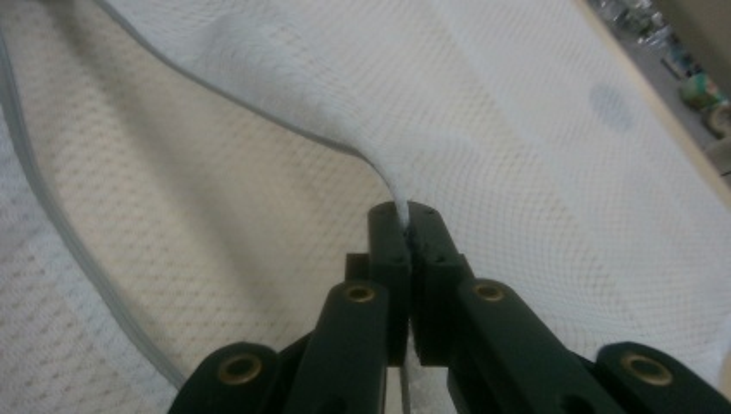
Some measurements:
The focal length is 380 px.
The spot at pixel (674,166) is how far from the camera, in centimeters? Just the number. 32.6
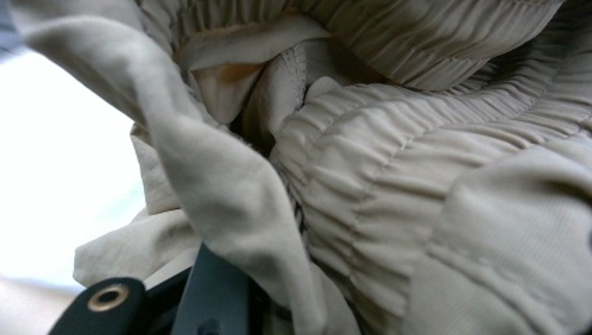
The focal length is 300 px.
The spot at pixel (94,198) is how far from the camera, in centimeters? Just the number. 37.4
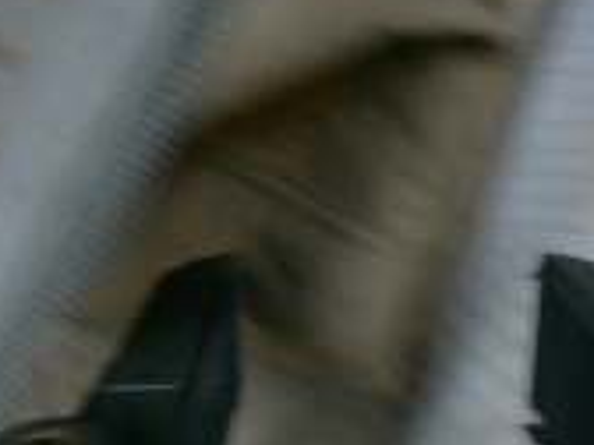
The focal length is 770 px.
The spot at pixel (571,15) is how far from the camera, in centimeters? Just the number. 16.9
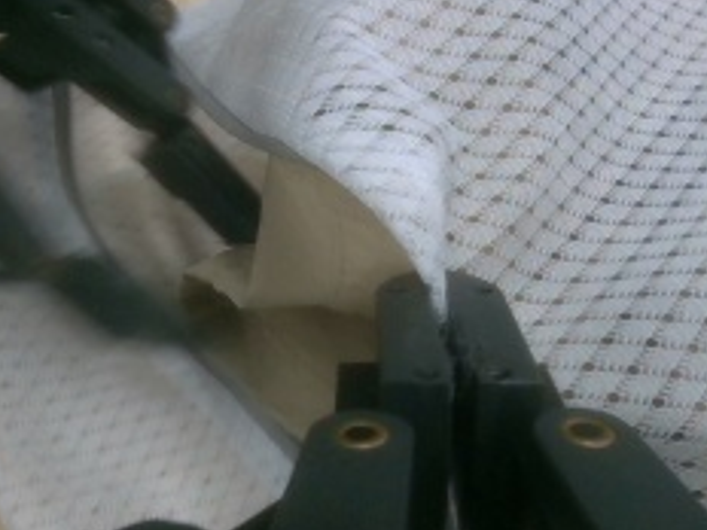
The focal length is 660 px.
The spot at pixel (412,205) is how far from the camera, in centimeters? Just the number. 9.6
